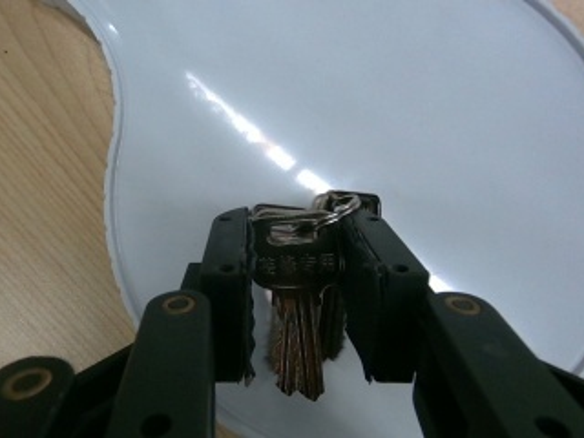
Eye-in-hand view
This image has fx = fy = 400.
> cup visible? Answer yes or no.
No
> Is pixel (201, 283) more than 20 centimetres from where the picture was taken? Answer yes or no.
No
